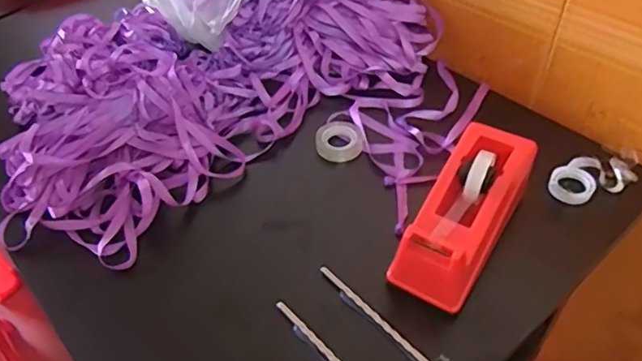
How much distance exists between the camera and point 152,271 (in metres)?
0.50

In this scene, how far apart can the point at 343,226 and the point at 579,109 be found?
29.3 cm

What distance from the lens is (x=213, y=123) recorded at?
603mm

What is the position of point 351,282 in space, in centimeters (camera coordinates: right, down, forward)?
(2.4, 8.6, 47.6)

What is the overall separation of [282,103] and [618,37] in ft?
1.08

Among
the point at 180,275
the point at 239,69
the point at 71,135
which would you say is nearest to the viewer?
the point at 180,275

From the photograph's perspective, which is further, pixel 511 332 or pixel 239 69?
pixel 239 69

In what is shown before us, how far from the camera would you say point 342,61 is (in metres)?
0.66

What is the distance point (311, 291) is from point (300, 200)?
107 millimetres

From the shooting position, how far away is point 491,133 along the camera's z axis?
493 mm

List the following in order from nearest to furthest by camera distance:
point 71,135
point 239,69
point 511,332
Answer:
1. point 511,332
2. point 71,135
3. point 239,69

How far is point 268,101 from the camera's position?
2.046ft

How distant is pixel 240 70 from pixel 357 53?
13.9 cm

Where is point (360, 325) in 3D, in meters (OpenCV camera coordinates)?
(0.030, 0.115, 0.450)

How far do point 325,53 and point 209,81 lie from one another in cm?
14.1

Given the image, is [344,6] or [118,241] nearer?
[118,241]

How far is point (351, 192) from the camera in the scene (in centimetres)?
55.2

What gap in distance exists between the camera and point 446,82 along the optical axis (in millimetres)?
652

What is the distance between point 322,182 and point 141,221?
0.18 meters

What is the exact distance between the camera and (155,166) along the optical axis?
1.843ft

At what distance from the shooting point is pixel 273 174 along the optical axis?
577mm

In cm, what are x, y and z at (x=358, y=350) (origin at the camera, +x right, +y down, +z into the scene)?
(2.7, 13.0, 43.3)

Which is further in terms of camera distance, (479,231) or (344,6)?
(344,6)
